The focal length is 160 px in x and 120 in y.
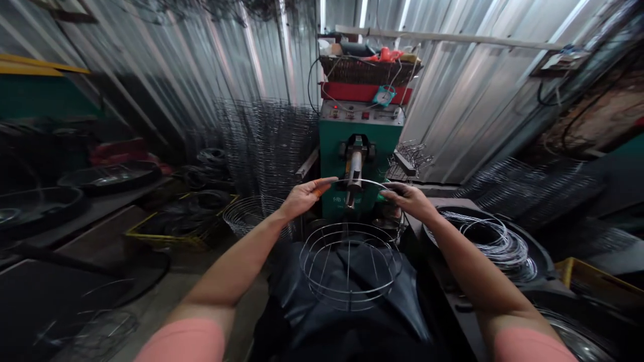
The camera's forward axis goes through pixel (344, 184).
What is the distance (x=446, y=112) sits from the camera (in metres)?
1.15

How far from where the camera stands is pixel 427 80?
0.98 metres

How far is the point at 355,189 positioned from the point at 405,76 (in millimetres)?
699

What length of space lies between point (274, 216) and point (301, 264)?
356 millimetres

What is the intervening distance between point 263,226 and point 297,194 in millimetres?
94

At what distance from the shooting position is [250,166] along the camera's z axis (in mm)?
1043

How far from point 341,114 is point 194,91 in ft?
3.92

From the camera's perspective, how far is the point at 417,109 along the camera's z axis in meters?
1.13

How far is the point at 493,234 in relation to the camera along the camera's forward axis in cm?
63.7

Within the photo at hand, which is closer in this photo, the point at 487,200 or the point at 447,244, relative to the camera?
the point at 447,244

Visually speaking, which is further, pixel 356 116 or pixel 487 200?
pixel 487 200

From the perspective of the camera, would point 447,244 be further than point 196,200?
No

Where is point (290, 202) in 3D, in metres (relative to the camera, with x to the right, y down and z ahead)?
(-0.100, 0.045, 0.297)

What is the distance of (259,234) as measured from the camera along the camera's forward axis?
27.7 cm

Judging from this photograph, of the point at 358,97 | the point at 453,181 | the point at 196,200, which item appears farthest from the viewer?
the point at 453,181

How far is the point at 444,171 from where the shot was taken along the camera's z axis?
1579mm

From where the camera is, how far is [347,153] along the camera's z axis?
68.1 cm

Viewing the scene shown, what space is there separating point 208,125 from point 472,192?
86.94 inches

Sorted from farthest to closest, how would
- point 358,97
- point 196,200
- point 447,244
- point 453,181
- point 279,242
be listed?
point 453,181 → point 196,200 → point 279,242 → point 358,97 → point 447,244

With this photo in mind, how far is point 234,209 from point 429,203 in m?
0.85

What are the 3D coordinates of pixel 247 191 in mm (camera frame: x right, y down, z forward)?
(-714, 77, 1175)

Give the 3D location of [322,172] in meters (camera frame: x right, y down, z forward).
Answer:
(-0.114, -0.082, 0.851)

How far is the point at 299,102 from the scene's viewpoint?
1118 mm
